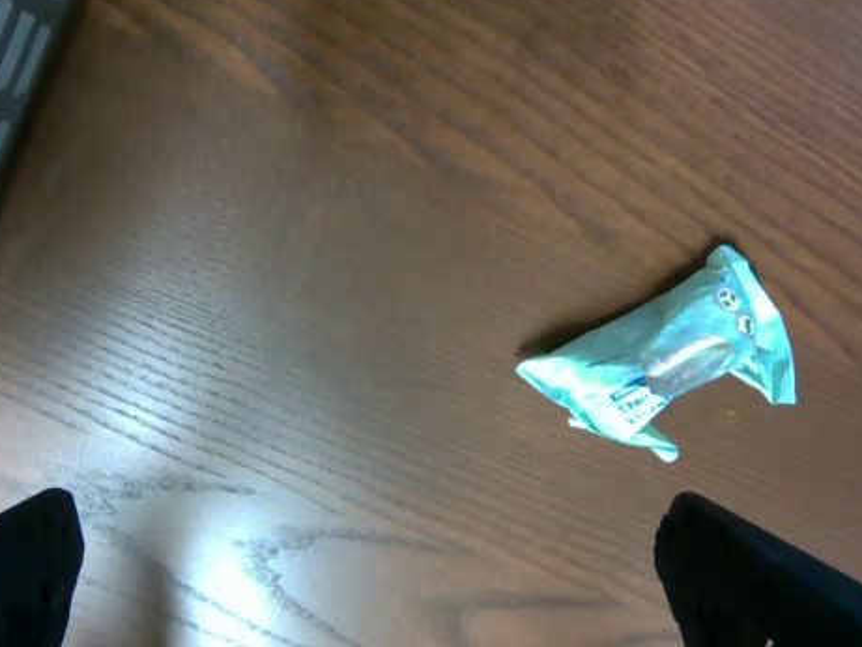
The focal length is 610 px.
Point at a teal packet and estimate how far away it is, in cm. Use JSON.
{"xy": [703, 331], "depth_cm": 28.1}
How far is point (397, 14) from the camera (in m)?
0.27
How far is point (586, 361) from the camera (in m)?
0.29
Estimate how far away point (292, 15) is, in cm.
26.7
